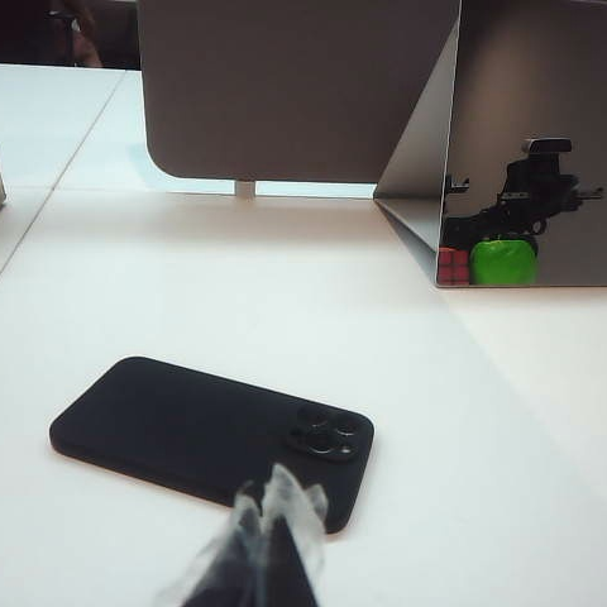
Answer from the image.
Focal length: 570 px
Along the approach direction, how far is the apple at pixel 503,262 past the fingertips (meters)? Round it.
Roughly 0.39 m
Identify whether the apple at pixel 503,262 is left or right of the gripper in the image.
Right
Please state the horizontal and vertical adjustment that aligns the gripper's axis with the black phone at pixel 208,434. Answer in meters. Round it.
Left 0.05 m; down 0.13 m
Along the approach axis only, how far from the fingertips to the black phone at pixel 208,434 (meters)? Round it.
Roughly 0.17 m
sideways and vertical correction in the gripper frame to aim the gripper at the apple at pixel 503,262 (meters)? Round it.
Right 0.17 m; down 0.13 m
